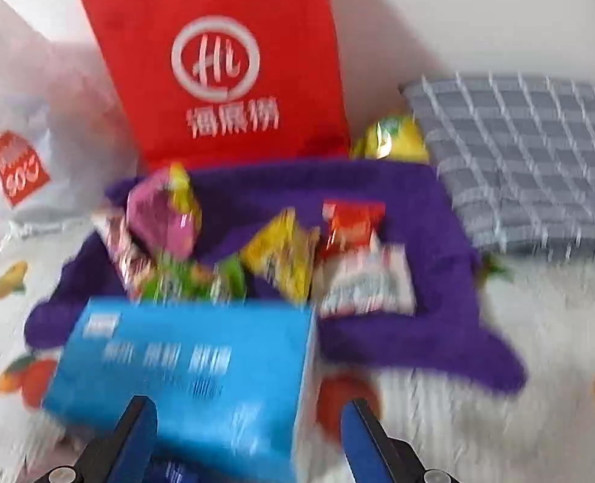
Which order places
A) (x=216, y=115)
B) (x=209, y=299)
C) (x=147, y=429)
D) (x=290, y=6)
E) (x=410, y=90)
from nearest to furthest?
(x=147, y=429)
(x=209, y=299)
(x=290, y=6)
(x=216, y=115)
(x=410, y=90)

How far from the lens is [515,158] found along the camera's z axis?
13.25 inches

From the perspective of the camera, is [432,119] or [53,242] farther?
[53,242]

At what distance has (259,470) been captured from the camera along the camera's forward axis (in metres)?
0.16

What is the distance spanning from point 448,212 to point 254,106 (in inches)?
7.99

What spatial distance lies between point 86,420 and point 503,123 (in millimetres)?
461

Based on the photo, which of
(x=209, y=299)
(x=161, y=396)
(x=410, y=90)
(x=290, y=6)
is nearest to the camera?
(x=161, y=396)

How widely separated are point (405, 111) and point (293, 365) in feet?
1.14

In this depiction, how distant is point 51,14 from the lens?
1.228 feet

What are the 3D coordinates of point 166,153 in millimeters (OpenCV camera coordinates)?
(-141, -102, 393)

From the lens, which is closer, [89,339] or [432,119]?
[89,339]

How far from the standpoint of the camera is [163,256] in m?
0.25

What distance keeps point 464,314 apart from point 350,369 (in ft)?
0.27

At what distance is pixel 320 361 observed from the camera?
0.740 feet

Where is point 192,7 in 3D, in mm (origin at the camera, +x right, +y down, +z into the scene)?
(-84, -218, 284)

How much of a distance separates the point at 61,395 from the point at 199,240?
0.672ft

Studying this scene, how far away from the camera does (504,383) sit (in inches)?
7.83

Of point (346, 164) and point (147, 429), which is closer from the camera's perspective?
point (147, 429)

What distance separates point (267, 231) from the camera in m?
0.27

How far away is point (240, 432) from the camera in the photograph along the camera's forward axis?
149mm

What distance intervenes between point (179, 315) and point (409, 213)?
0.718 feet

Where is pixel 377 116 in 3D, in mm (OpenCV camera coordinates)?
(106, -165, 464)

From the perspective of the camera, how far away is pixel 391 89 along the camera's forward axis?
0.44 metres
